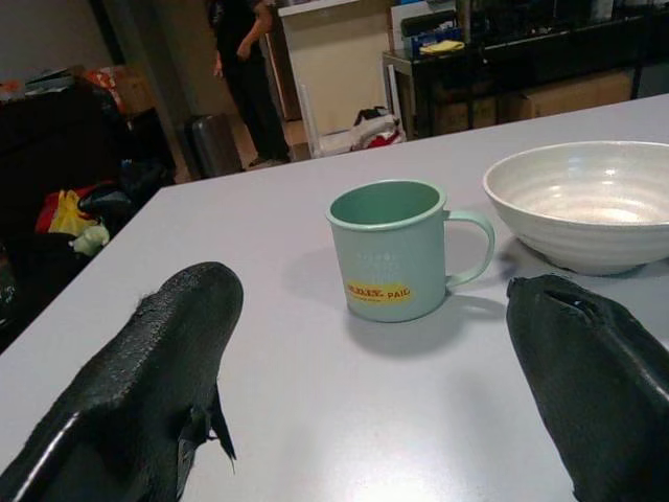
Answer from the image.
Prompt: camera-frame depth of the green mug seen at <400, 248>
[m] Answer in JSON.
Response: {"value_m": 0.26}

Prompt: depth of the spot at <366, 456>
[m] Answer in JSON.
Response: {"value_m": 0.21}

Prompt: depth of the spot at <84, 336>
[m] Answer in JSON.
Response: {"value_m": 0.36}

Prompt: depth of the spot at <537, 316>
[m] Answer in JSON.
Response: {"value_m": 0.08}

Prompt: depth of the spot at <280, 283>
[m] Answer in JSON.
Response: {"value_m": 0.37}

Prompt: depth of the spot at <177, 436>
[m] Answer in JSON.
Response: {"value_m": 0.07}

